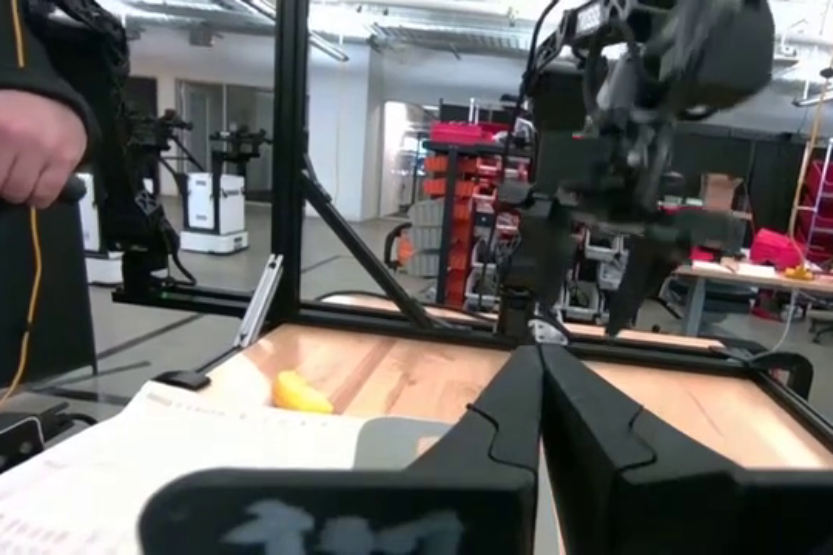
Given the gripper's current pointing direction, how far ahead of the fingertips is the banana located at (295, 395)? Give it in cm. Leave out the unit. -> 31.6
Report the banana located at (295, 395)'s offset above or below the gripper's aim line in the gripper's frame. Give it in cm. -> down: 22.0
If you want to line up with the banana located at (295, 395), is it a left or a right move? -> left
